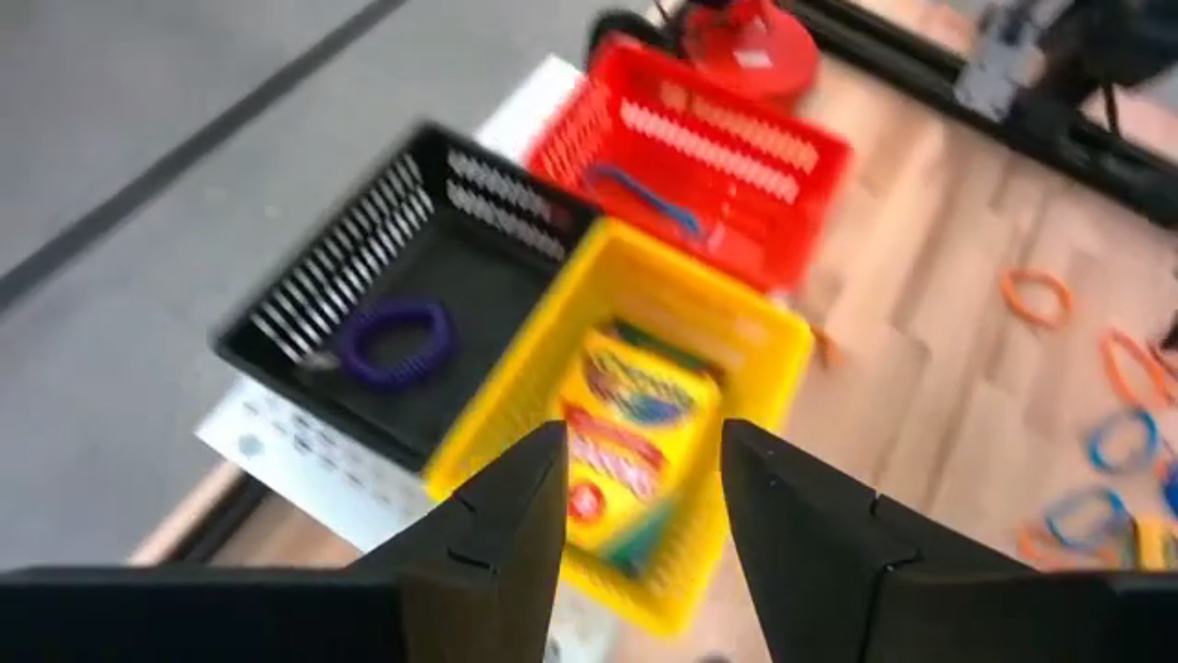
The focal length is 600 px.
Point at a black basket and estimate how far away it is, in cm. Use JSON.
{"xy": [451, 231], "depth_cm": 34.0}
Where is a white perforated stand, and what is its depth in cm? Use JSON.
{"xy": [337, 479], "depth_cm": 27.9}
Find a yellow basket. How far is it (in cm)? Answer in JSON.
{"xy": [628, 279], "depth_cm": 30.5}
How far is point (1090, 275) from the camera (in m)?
0.561
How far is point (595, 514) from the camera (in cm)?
26.1
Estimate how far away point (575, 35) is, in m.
1.814
